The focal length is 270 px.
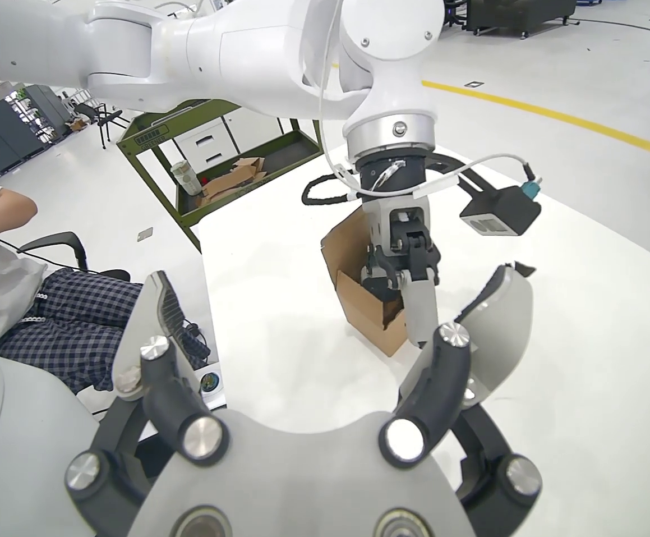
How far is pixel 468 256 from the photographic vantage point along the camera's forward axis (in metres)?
0.413

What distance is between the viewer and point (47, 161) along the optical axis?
321.0 cm

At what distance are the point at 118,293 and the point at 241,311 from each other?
1.702 feet

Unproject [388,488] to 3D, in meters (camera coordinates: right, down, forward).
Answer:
(0.013, 0.043, 0.053)

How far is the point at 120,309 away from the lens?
0.720m

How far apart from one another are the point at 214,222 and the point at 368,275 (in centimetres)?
49.8

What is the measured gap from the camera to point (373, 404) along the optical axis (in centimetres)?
32.6

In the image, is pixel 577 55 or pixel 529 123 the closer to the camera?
pixel 529 123

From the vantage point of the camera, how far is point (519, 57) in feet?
6.757

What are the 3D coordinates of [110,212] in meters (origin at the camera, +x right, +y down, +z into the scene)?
(-1.809, -0.468, 2.119)

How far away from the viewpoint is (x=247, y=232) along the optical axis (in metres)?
0.601

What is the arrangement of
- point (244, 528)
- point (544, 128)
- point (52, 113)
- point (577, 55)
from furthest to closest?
1. point (52, 113)
2. point (577, 55)
3. point (544, 128)
4. point (244, 528)

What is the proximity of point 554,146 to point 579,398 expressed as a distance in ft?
5.432

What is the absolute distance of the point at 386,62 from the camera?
0.188 metres

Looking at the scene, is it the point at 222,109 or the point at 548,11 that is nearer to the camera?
the point at 222,109

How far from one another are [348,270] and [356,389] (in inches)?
5.92

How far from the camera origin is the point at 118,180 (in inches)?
96.56

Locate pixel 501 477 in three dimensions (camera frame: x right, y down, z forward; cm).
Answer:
(4.3, 5.1, 6.5)

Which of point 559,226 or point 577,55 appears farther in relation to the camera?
point 577,55

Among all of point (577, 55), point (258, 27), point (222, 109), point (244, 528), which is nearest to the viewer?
point (244, 528)

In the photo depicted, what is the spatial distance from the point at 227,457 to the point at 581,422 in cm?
36.2

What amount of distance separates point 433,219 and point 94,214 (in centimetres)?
278.9

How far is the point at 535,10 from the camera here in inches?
77.52
